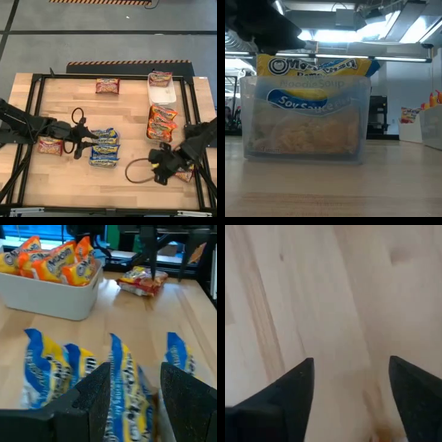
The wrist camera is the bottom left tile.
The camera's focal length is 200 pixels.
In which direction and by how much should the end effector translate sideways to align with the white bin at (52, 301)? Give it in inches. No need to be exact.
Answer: left: 5 inches
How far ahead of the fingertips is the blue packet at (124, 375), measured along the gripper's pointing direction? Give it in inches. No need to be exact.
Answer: around 3 inches
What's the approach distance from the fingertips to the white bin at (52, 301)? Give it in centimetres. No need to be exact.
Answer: around 27 centimetres
